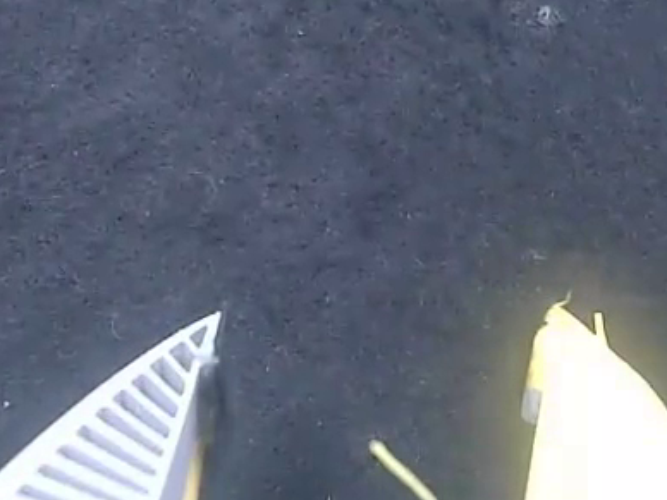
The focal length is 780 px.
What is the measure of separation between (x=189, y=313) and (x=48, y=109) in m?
0.061

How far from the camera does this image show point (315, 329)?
18.7 cm

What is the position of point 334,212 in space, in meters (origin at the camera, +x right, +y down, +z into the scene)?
(0.000, -0.010, 0.201)

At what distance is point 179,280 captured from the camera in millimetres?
182

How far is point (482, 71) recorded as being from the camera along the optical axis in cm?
23.4

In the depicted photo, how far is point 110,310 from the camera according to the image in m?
0.175

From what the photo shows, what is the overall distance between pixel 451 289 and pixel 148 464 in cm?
11.5

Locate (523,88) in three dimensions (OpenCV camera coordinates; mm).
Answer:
(58, -49, 236)

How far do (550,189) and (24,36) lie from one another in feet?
0.480

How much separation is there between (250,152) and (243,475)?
0.079m

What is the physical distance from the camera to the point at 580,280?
0.706 feet

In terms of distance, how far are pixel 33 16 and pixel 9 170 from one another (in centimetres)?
4.5

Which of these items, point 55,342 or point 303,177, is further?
point 303,177

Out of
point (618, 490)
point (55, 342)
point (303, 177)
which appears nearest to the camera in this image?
point (618, 490)

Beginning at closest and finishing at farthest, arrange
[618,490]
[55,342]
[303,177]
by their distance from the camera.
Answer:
[618,490], [55,342], [303,177]

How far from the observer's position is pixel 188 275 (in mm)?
183

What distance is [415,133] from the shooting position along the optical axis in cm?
21.8

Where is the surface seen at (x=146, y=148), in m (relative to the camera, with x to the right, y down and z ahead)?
(-0.046, -0.025, 0.192)

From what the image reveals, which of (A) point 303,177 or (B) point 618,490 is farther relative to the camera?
(A) point 303,177

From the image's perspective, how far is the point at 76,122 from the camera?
0.189 metres

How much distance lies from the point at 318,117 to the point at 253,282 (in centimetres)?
5.2

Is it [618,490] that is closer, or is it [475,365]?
[618,490]

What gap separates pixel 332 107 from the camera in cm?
21.4
